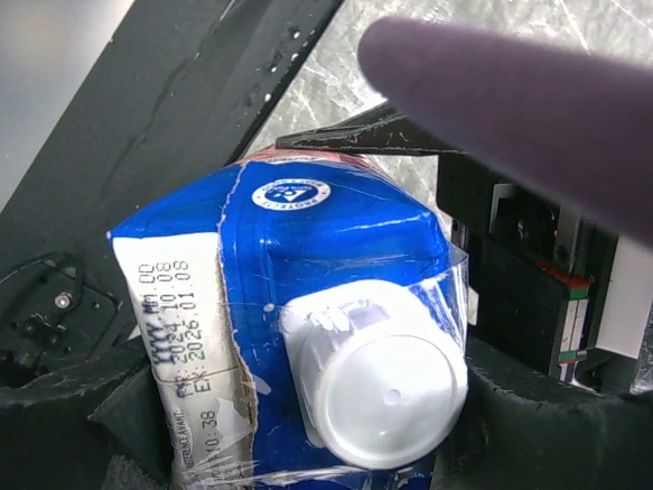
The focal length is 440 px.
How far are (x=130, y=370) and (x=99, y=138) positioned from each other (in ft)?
0.963

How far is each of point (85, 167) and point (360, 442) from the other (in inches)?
12.80

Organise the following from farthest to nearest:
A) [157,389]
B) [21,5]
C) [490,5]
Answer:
1. [490,5]
2. [21,5]
3. [157,389]

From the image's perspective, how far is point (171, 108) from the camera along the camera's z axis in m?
0.333

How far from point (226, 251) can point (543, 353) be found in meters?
0.118

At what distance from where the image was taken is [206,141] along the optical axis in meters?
0.342

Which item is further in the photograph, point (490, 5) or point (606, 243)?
point (490, 5)

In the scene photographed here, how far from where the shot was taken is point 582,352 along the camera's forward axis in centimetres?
14.0

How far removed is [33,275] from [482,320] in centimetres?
31.6

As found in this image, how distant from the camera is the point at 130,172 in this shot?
33.3cm

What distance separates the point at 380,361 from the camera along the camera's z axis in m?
0.070

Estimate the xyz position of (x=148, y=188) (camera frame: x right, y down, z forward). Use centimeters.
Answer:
(-13.6, -4.3, 33.8)

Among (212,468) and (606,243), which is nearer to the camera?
(212,468)

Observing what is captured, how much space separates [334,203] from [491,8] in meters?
0.386

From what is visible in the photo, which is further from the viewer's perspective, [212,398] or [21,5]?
[21,5]

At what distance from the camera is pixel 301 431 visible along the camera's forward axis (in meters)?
0.085

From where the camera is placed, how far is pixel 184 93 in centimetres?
33.3

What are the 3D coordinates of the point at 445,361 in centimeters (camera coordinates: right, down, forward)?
(1.9, 1.9, 7.1)

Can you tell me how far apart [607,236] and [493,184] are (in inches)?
1.85

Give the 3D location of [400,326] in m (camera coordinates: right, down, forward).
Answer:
(0.012, 0.013, 0.069)

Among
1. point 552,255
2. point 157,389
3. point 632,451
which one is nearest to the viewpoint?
point 632,451

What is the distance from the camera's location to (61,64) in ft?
1.024

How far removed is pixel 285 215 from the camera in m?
0.080
